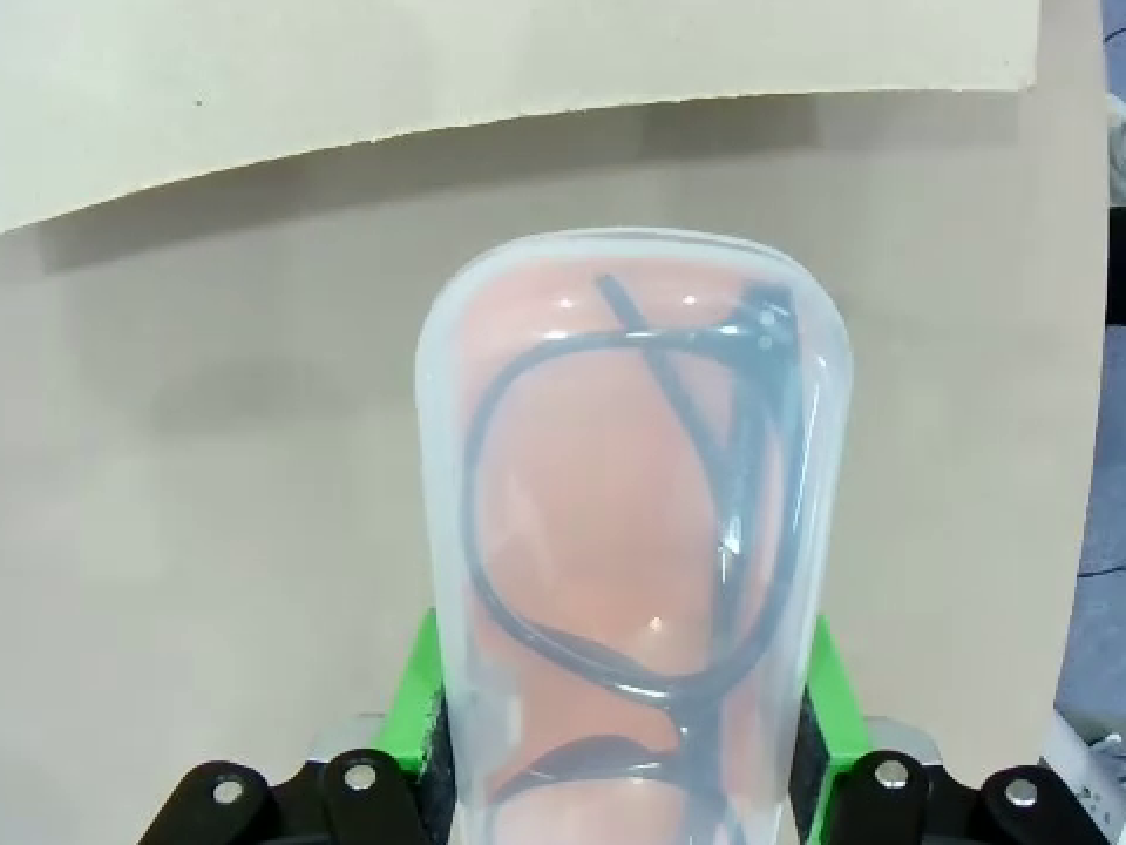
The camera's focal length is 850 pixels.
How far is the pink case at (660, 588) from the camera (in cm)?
12.4
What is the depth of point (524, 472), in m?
0.116
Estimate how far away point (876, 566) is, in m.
0.323
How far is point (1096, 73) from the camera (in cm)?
26.8
